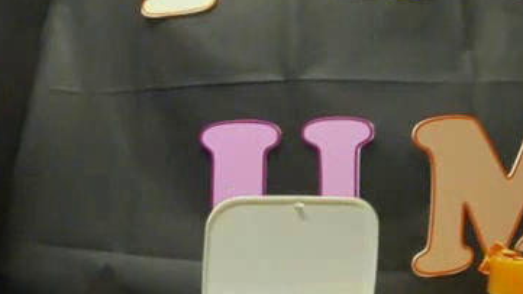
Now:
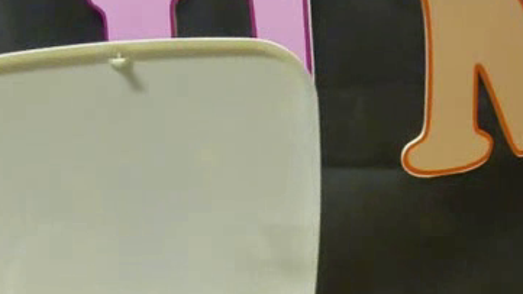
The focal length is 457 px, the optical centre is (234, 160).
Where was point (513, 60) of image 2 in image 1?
[489, 199]
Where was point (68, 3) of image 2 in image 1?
[184, 141]
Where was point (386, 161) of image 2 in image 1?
[401, 266]
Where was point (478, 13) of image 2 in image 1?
[467, 169]
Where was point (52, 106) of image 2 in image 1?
[262, 227]
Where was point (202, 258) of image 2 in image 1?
out of view
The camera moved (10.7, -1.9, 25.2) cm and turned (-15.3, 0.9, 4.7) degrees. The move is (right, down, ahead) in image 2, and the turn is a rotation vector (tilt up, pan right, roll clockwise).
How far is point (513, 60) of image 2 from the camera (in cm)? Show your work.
In image 1: (489, 199)
Lens distortion: too large to triangulate
Depth by eye ≈ 43.9 cm
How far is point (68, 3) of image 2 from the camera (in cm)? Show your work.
In image 1: (184, 141)
Lens distortion: too large to triangulate
Depth by eye ≈ 57.0 cm
